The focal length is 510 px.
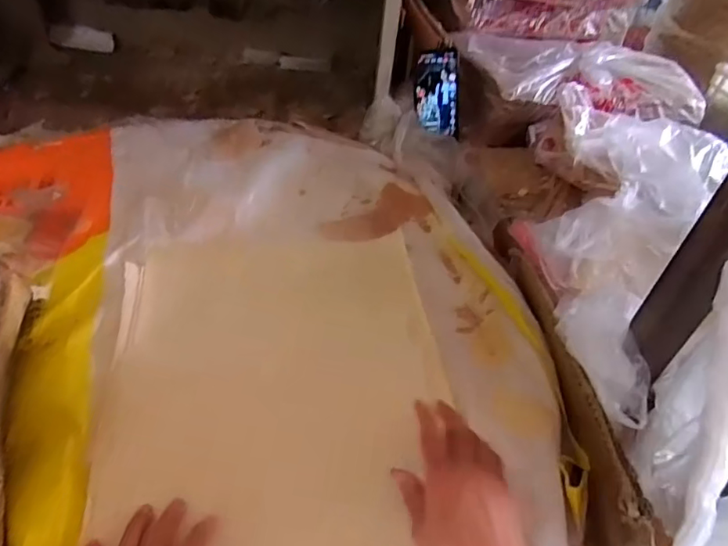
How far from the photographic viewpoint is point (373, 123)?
87.2 centimetres

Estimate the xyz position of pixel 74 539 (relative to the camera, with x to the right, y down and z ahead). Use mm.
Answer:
(-233, 215, 413)

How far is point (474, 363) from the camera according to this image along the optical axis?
0.59m

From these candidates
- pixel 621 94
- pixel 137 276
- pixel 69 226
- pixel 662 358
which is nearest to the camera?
pixel 662 358

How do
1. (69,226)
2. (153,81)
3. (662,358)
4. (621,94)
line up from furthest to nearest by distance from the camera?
(153,81)
(621,94)
(69,226)
(662,358)

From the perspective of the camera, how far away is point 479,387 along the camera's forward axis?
0.56 metres

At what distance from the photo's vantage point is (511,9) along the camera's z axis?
1044mm

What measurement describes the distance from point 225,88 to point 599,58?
0.74 m

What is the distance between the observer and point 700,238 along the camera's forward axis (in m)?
0.41

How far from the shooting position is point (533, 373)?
572 mm

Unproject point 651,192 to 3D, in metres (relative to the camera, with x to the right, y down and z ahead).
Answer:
(0.320, -0.090, 0.570)

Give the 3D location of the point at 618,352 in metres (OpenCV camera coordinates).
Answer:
(0.236, 0.074, 0.476)

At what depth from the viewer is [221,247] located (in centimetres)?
66.7

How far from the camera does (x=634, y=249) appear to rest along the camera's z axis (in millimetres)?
588

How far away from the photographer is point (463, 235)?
756 mm

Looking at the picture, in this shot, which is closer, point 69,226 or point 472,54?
point 69,226

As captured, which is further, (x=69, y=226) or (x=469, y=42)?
(x=469, y=42)

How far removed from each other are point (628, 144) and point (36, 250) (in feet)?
2.40

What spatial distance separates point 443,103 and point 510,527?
0.70 metres

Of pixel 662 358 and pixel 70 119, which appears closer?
pixel 662 358

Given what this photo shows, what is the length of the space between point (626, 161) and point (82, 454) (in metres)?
0.65

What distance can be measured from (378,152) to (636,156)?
0.42 m

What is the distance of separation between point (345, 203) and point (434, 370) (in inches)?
13.01
